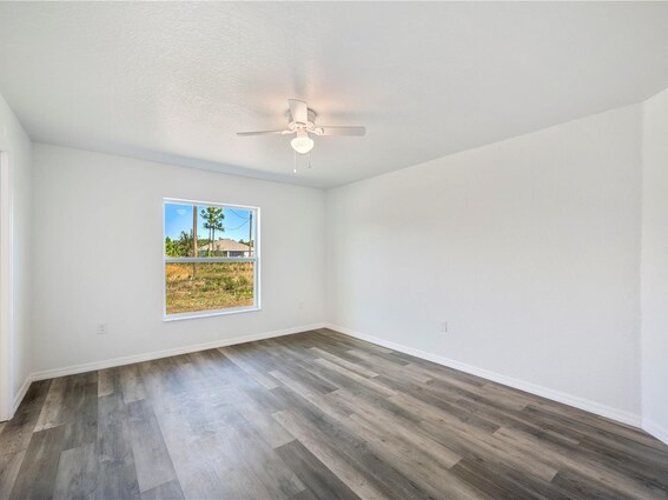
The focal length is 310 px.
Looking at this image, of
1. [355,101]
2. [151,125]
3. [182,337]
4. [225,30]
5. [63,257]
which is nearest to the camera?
[225,30]

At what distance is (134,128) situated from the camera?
2.84 m

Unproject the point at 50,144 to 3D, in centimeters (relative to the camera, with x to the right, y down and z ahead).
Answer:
(-304, -113, 324)

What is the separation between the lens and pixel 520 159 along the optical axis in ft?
9.99

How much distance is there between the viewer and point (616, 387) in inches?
97.2

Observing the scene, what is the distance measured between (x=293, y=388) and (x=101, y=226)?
2884 mm

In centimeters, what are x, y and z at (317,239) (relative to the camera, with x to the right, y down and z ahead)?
(-30, -19, 548)

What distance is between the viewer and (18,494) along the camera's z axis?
1.67 meters

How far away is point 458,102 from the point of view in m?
2.38

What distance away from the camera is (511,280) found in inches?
123

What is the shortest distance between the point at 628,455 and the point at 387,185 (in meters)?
3.54

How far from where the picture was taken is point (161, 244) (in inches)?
154

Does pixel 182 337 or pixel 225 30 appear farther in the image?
pixel 182 337

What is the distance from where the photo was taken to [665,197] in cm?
221

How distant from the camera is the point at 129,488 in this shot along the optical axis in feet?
5.64

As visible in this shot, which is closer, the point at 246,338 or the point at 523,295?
the point at 523,295

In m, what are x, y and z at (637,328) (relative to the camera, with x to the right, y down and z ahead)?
(2.37, 0.61, 2.39)

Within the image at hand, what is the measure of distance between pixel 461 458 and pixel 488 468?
0.52 ft

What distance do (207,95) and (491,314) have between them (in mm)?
3344

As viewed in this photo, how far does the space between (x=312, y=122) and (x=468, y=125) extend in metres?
1.43

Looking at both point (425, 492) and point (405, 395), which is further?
point (405, 395)

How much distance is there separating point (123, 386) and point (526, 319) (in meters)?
4.04

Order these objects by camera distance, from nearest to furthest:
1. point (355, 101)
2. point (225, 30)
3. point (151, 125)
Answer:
1. point (225, 30)
2. point (355, 101)
3. point (151, 125)
